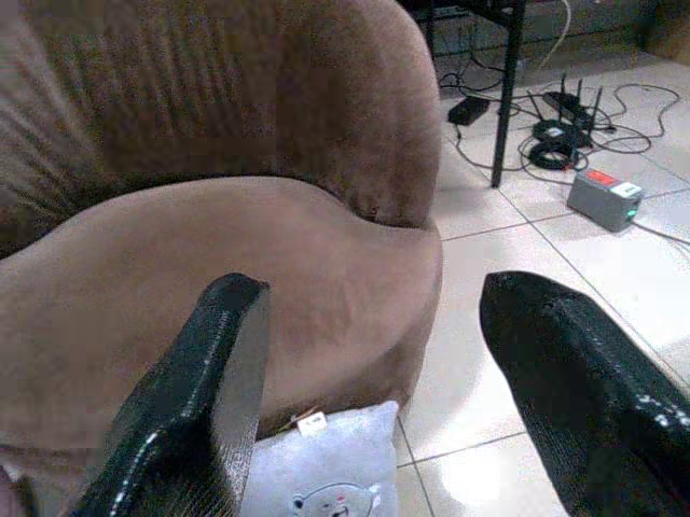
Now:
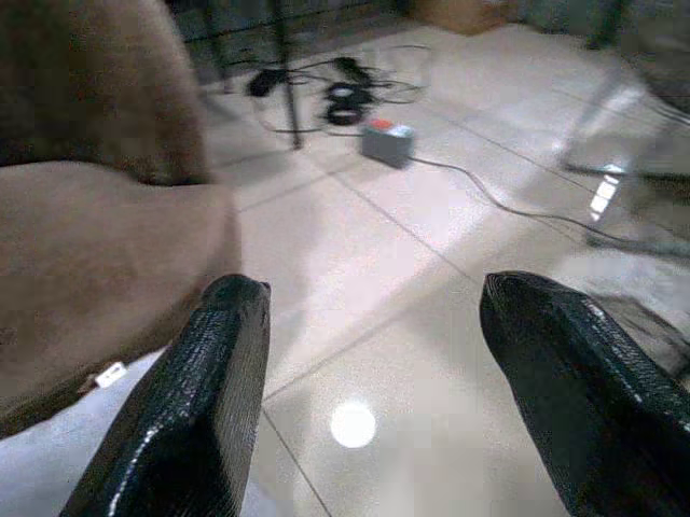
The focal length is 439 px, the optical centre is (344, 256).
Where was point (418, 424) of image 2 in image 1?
out of view
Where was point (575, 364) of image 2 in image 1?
on the gripper
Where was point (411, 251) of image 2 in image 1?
hidden
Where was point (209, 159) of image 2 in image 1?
[431, 207]
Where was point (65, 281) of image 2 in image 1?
[288, 313]
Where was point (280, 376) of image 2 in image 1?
[443, 440]
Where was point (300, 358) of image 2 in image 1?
[467, 426]
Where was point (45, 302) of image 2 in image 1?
[270, 330]
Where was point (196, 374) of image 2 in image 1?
on the gripper
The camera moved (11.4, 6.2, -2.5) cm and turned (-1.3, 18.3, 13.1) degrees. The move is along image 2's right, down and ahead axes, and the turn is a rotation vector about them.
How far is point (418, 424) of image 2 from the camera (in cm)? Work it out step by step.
In image 1: out of view, so can't triangulate
Depth ≈ 79.1 cm
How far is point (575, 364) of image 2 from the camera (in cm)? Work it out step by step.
In image 1: it moves with the camera, so can't triangulate
Depth ≈ 6.8 cm
